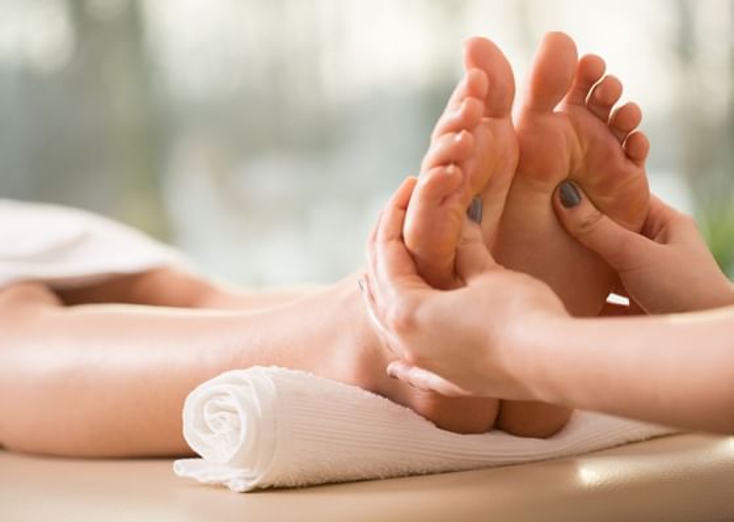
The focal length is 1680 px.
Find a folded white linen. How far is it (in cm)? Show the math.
Pixel: (350, 434)
Edge pixels: (185, 426), (673, 430)
Apparent size = sqrt((673 - 185)^2 + (430 - 426)^2) = 488 px
Actual size: about 31.0 cm
Distance = focal length * actual size / apparent size = 1680 * 31.0 / 488 = 106.7 cm
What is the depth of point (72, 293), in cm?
148.7
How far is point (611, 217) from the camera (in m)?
1.124
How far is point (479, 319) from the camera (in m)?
0.936
